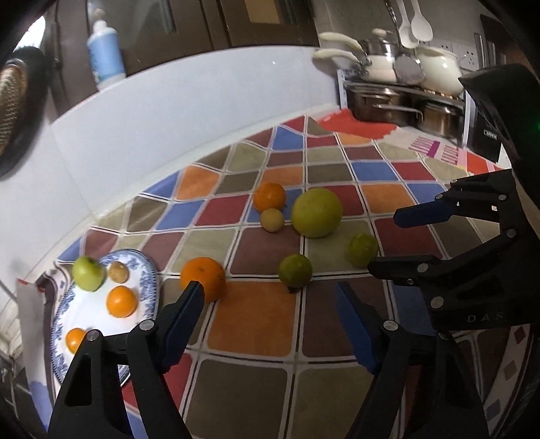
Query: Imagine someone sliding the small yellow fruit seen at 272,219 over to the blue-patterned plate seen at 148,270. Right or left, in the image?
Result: Left.
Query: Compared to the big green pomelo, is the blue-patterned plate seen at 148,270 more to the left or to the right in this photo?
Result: Left.
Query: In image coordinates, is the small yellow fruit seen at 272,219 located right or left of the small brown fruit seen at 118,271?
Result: Right.
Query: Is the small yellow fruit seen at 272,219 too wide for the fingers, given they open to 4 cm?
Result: No.
